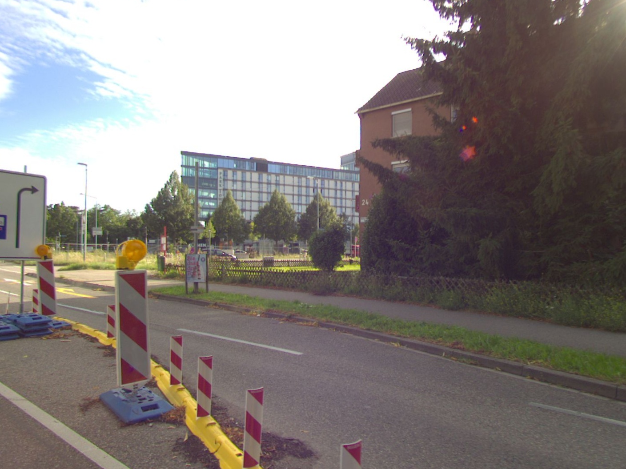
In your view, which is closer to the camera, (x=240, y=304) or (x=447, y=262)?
(x=240, y=304)

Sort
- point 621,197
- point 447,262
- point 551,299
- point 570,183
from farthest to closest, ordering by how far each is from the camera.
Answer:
point 447,262
point 621,197
point 570,183
point 551,299

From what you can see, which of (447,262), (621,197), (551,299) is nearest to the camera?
(551,299)

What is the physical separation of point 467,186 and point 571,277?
3991 millimetres

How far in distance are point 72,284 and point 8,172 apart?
11760 mm

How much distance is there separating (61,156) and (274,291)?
26.9 feet

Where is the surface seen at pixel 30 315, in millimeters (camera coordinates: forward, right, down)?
(9638, -6231, 1730)

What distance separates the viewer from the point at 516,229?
12186 millimetres

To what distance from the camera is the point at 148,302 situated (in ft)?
41.8

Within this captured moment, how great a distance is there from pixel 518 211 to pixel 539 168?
2.35 m

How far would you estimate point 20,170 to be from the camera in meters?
8.35

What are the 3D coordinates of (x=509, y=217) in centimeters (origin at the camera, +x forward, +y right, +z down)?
(1213, 531, -45)

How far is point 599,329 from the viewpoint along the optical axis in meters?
7.82

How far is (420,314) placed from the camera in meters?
9.78

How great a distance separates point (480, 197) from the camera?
13102 mm

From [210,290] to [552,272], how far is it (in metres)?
10.4

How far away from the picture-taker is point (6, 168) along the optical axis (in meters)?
8.14

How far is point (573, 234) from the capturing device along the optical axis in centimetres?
1258

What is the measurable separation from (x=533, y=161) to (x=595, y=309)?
18.7ft

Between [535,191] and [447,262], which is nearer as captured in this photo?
[535,191]

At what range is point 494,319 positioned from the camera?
897 centimetres

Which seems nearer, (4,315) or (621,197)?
(4,315)

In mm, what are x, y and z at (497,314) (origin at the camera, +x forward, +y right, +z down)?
(9349, 3859, 1626)
